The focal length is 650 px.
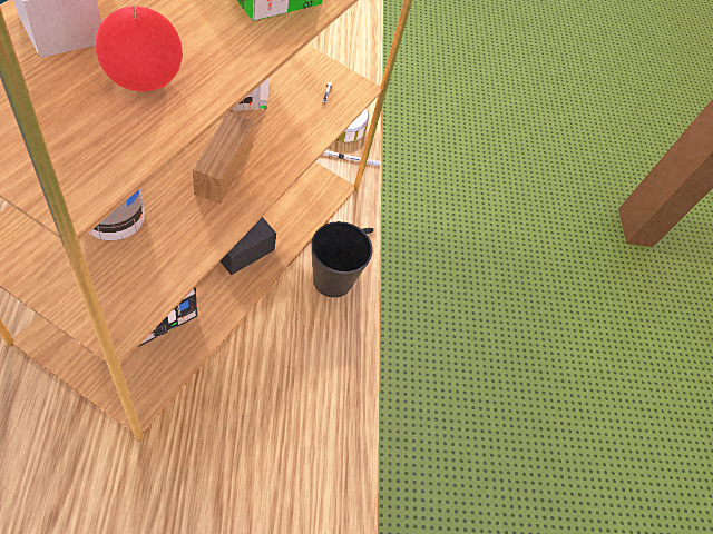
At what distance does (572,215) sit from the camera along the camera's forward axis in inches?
88.49

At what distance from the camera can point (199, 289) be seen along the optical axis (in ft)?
3.036

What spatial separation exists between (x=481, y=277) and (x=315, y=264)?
123.1cm

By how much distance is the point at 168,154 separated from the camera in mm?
496

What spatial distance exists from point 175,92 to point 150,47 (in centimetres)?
5.3

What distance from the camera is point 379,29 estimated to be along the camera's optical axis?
51.43 inches

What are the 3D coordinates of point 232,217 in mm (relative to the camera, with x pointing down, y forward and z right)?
(-56, 738, -141)

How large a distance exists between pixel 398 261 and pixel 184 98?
1.518 m

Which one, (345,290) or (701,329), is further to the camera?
(701,329)

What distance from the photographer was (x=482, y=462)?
1726mm

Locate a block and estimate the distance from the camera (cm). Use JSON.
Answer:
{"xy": [223, 158], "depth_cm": 72.3}

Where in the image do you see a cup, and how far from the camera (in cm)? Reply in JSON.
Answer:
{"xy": [339, 255], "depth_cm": 97.4}

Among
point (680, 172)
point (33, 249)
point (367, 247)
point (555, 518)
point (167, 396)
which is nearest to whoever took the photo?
point (33, 249)

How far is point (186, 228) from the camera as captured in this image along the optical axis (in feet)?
2.361

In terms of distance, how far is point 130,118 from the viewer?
1.667 ft

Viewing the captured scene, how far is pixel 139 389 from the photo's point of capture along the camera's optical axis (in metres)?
0.835

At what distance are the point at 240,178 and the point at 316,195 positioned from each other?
11.49 inches

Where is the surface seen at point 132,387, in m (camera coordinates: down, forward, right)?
(0.155, 0.835, -0.289)

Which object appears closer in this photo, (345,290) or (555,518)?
(345,290)
